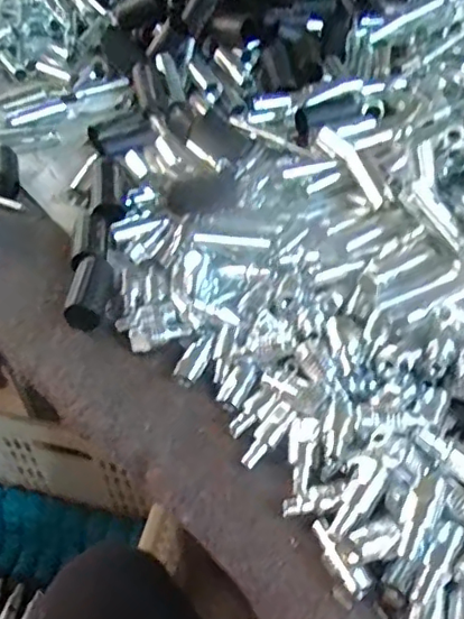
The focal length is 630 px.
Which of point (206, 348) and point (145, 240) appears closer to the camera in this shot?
point (206, 348)

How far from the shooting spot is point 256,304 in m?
0.53

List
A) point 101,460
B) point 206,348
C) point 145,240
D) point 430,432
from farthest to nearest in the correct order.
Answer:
point 101,460 → point 145,240 → point 206,348 → point 430,432

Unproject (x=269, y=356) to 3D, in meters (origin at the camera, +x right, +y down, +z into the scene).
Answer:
(0.029, 0.037, 0.489)

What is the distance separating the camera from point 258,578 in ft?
1.30

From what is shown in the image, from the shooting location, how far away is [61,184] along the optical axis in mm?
710

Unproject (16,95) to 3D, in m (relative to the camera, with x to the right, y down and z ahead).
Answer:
(-0.276, -0.268, 0.818)

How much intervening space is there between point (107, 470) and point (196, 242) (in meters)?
0.41

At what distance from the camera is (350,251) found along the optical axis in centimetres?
56.7

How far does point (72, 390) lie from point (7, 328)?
0.11 m

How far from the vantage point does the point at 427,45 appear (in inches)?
33.32

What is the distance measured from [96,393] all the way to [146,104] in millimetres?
440

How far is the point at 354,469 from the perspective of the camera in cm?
41.4

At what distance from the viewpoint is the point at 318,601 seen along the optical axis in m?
0.38

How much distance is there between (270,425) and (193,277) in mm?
159

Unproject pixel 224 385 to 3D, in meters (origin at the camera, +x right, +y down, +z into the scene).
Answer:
(-0.006, 0.061, 0.493)

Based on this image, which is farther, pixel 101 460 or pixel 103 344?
pixel 101 460

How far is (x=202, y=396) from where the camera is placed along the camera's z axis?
495 millimetres

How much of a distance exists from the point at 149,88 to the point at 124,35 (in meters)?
0.14

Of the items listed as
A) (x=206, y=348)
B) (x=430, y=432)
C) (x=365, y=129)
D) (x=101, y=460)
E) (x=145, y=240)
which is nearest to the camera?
(x=430, y=432)

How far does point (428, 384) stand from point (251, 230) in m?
0.22

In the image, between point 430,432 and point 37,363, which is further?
point 37,363

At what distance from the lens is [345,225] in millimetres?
592
